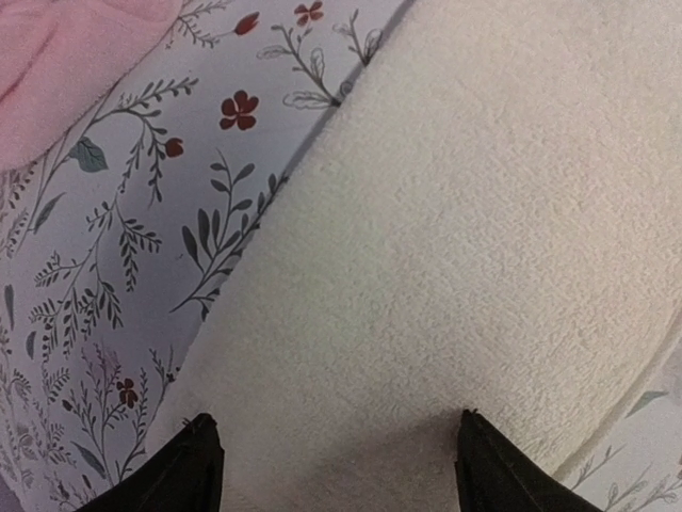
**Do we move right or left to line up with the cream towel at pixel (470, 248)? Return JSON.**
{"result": "right"}

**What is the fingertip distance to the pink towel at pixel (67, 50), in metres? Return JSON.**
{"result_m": 0.220}

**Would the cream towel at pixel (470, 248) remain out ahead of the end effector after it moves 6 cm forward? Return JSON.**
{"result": false}

